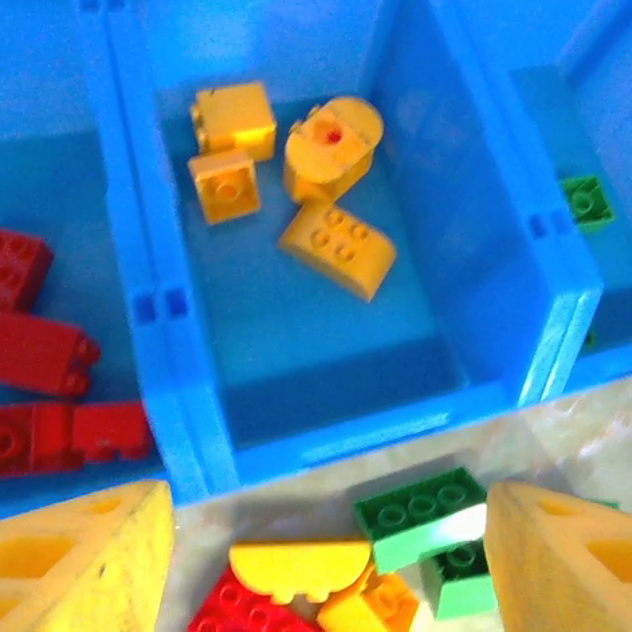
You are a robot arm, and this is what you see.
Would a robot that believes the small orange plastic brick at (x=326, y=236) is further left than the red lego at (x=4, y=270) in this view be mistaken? yes
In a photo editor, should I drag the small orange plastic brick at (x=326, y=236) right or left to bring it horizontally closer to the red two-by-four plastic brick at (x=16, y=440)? left
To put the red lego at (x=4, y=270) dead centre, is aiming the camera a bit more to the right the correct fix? no
